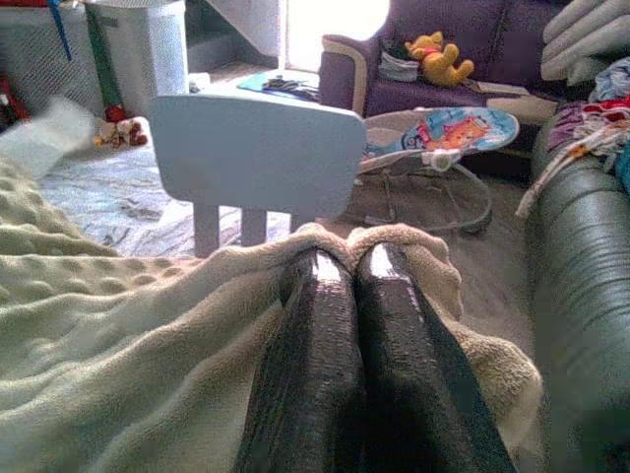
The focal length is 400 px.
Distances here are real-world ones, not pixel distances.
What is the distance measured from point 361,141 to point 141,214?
1039 millimetres

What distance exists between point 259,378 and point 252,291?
41mm

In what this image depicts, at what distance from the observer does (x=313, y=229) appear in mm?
105

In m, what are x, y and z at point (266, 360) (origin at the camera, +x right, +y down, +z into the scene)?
(-0.008, 0.021, 0.067)

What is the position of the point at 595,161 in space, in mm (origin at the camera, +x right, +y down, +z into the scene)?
(691, -178, 998)

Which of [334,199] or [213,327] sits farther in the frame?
[334,199]

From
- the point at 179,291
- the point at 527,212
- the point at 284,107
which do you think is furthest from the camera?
the point at 527,212

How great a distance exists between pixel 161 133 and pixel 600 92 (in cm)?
122.2

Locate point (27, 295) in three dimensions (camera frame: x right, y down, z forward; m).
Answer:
(-0.123, 0.026, 0.170)

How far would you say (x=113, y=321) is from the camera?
136 mm

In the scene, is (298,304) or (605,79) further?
(605,79)

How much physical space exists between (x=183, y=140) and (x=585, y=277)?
748 mm

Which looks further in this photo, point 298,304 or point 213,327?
point 213,327

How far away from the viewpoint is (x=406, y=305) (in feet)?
0.225

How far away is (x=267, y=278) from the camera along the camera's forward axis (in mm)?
106

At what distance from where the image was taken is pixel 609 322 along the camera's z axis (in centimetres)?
62.5

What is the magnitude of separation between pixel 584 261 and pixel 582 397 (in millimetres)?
270

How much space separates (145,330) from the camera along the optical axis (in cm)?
12.5

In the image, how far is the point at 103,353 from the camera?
128 millimetres

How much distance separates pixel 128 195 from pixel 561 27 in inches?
67.69

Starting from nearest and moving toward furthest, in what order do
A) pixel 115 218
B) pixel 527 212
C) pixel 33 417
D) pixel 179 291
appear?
pixel 33 417, pixel 179 291, pixel 527 212, pixel 115 218

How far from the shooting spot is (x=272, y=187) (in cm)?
67.1

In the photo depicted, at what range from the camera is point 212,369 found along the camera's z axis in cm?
9.8
